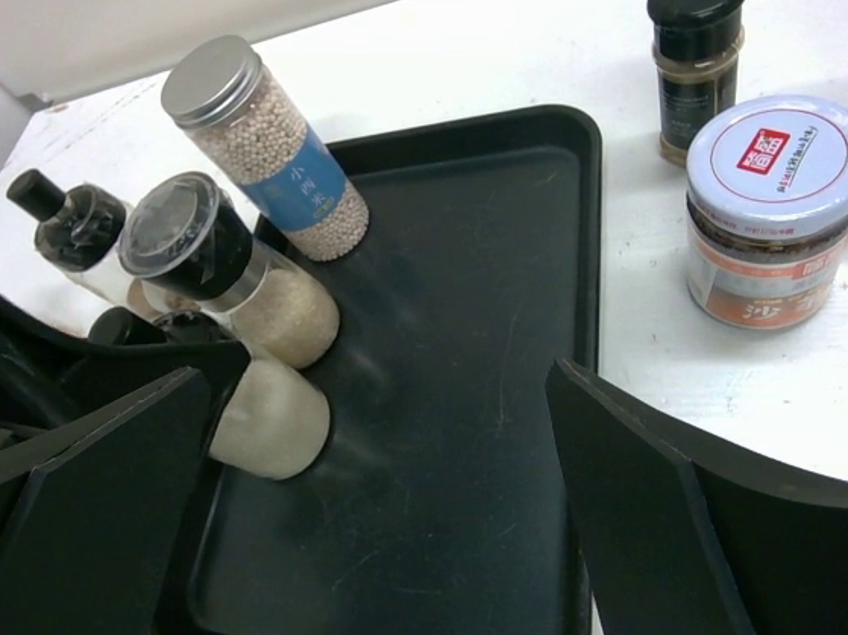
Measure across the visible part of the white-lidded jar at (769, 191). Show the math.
Real size ≈ 10.4 cm
Edges: (723, 321), (804, 97)
Size in pixels = √((804 − 723)² + (321 − 97)²) = 238 px
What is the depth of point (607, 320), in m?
0.319
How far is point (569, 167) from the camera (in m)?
0.376
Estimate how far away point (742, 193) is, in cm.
22.1
